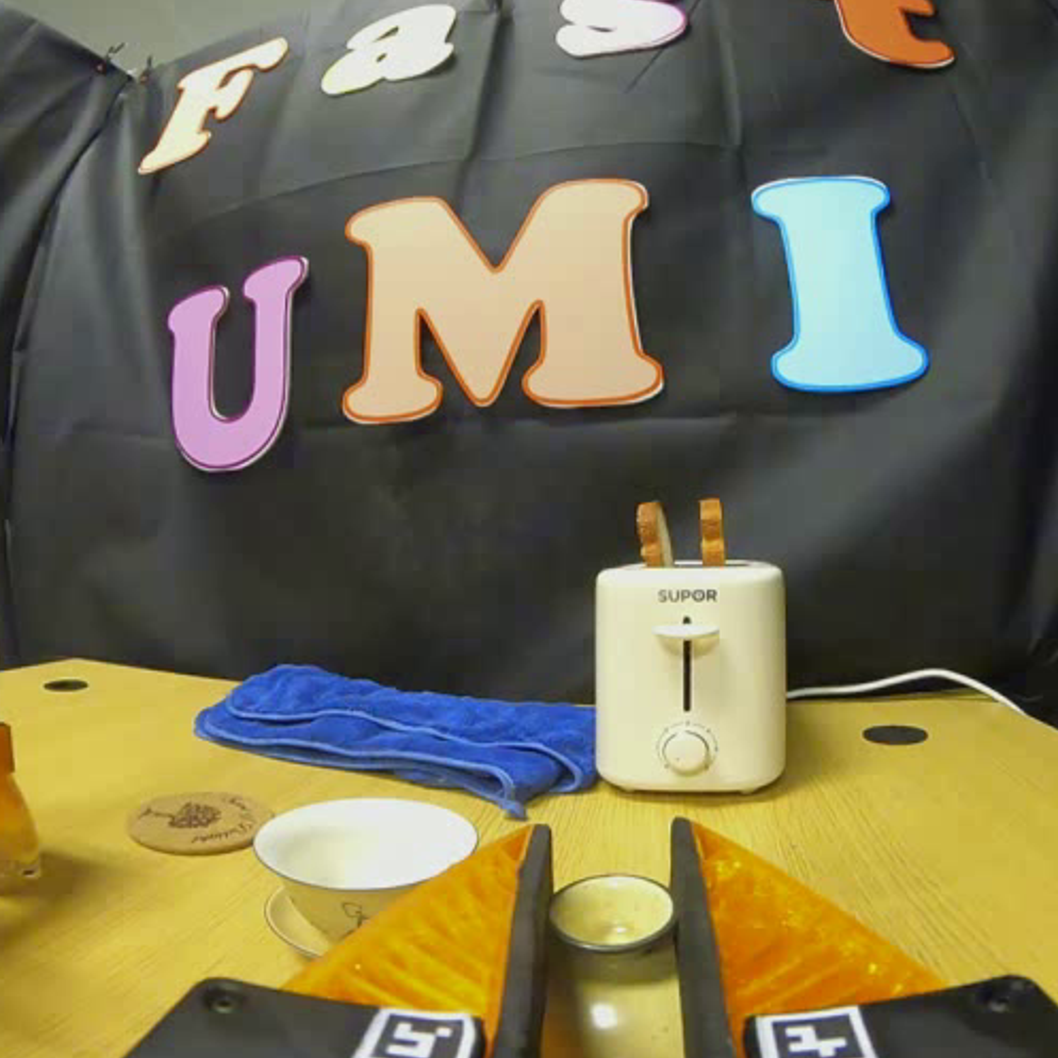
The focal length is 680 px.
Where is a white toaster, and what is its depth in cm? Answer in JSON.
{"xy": [688, 618], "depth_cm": 43.9}
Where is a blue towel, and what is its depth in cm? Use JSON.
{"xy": [507, 750], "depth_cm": 47.2}
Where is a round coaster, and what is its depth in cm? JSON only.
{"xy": [196, 820], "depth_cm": 33.6}
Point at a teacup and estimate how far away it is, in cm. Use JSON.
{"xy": [367, 846], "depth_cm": 25.7}
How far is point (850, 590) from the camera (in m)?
0.701
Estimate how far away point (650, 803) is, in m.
0.437
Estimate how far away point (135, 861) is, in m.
0.274
